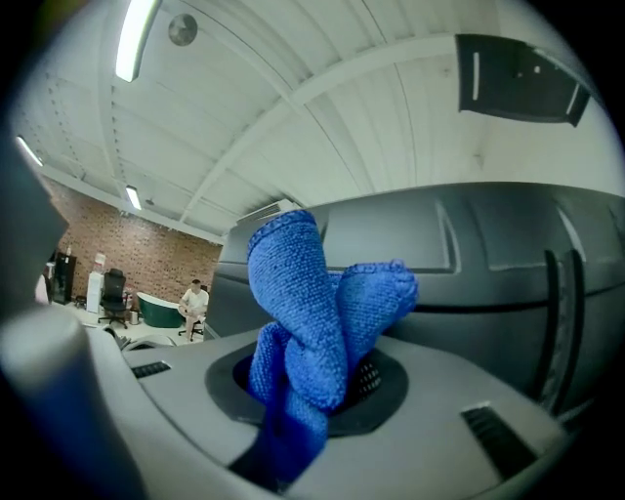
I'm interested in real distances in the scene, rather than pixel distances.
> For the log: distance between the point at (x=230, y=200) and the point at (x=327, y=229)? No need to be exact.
2.9 m.
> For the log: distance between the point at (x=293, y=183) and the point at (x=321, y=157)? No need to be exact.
0.6 m.
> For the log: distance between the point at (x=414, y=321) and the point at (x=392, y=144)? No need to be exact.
1.6 m.
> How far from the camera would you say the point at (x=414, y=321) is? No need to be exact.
0.1 m.
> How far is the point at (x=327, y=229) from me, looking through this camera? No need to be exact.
0.2 m.
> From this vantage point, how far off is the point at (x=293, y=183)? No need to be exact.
1.9 m.
